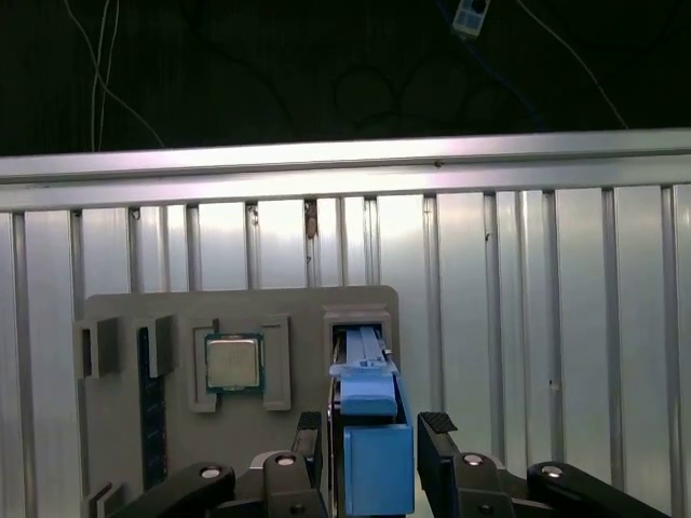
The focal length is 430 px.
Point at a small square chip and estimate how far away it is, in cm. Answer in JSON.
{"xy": [233, 355], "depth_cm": 26.5}
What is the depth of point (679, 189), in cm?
28.4
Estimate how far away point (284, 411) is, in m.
0.277
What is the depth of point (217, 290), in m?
0.280
